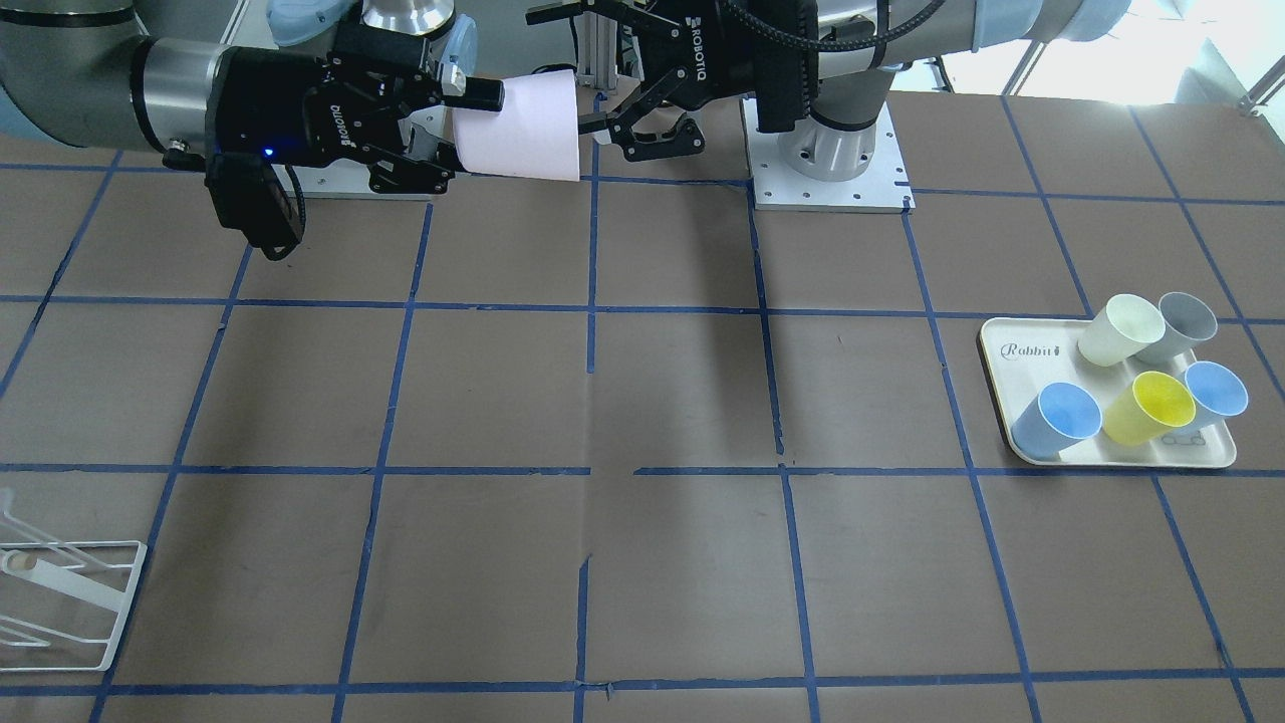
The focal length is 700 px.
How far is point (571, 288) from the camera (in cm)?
98.9
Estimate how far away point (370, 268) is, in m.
0.988
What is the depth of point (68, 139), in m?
0.462
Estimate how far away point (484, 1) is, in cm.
233.8
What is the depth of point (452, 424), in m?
0.875
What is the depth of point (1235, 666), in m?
0.773
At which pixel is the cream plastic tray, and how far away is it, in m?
(1025, 356), 0.961 m
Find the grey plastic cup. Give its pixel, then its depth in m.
(1188, 323), 0.937 m
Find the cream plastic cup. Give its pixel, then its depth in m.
(1126, 323), 0.939 m
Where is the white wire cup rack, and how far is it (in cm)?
(61, 605), 74.4 cm
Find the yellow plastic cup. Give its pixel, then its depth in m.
(1157, 403), 0.882 m
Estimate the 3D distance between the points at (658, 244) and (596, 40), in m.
0.364
